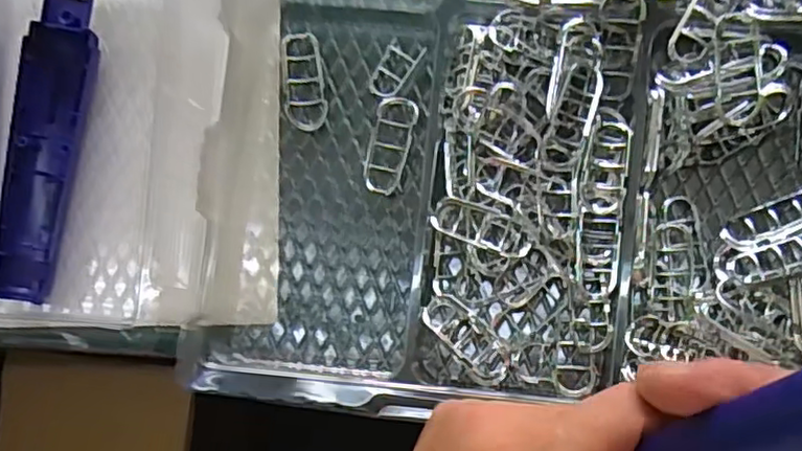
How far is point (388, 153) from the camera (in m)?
0.35
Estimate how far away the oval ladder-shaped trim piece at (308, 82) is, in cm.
35.7
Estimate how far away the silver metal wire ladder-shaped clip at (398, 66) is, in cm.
35.5
